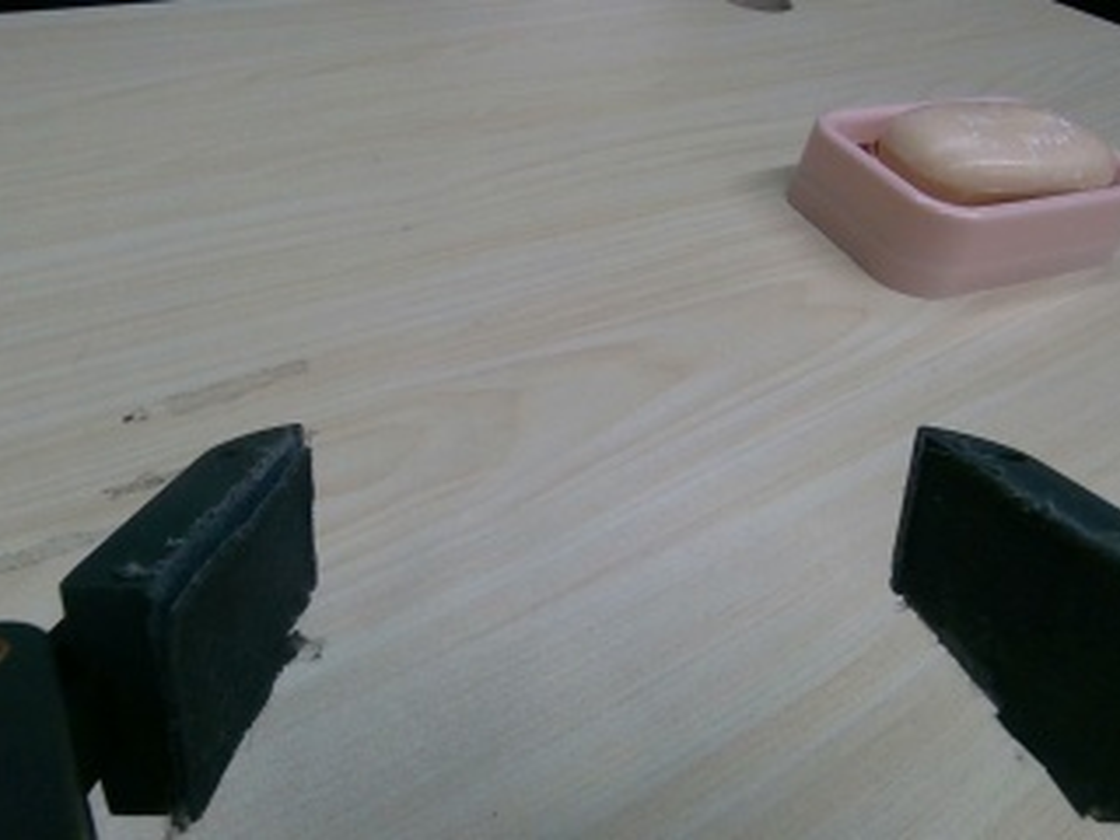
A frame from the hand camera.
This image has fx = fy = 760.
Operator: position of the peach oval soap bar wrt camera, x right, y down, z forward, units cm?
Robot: [16.2, -9.8, 27.4]
